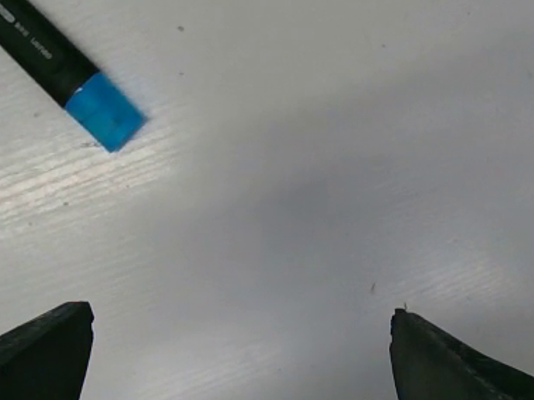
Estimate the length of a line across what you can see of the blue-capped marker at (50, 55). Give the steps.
Real size ≈ 2.5 cm
Edges: (30, 75), (66, 40)
Size in pixels = √((66 − 30)² + (75 − 40)²) = 50 px
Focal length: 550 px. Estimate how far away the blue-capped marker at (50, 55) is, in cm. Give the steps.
Depth = focal length × real size ÷ size in pixels = 550 × 2.5 ÷ 50 = 27.5 cm
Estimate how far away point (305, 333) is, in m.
0.323
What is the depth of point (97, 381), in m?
0.314
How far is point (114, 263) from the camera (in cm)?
30.3
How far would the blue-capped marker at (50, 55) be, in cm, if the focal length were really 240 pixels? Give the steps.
Depth = focal length × real size ÷ size in pixels = 240 × 2.5 ÷ 50 = 12.0 cm
